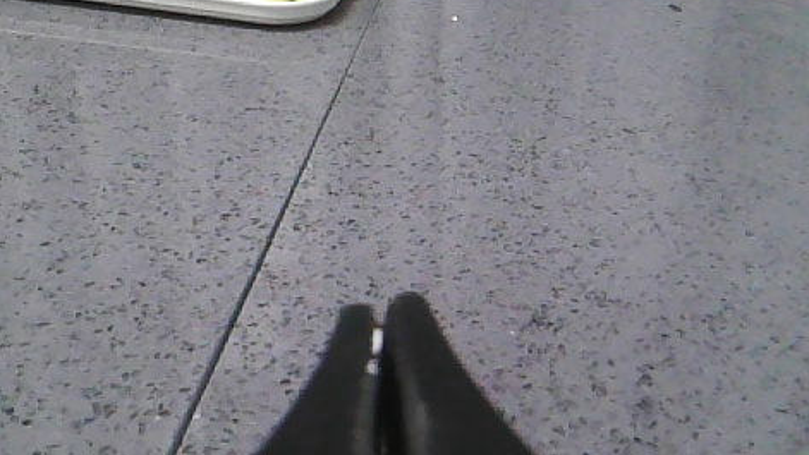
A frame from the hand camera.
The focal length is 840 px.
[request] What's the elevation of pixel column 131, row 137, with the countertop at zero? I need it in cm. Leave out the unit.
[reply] 0.0
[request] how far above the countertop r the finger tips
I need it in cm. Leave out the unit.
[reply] 7.2
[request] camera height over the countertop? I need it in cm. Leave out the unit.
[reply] 15.4
